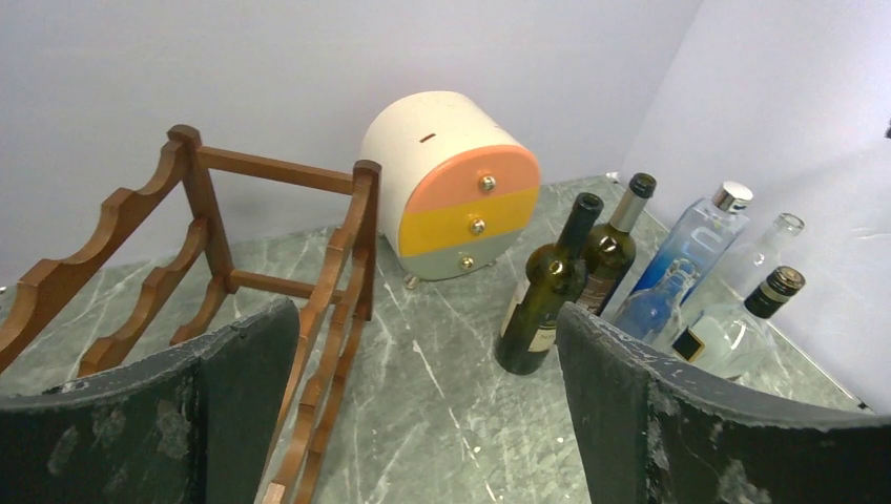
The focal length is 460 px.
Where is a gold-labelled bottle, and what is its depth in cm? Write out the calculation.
Location: (552, 286)
Edges: (526, 272), (579, 294)
Size in the image = sqrt((579 - 526)**2 + (294 - 272)**2) = 57 px
Actual size ~ 6.8 cm
Distance from the camera = focal length * actual size / size in the image = 460 * 6.8 / 57 = 54.9 cm
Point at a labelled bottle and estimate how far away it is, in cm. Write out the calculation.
Location: (709, 226)
Edges: (674, 227), (715, 262)
Size in the image = sqrt((715 - 674)**2 + (262 - 227)**2) = 54 px
Actual size ~ 6.1 cm
Distance from the camera = focal length * actual size / size in the image = 460 * 6.1 / 54 = 52.0 cm
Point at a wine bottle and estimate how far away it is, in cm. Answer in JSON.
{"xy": [725, 343], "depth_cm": 49.9}
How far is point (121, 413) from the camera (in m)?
0.066
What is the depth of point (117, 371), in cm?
8.5
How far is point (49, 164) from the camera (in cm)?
55.9
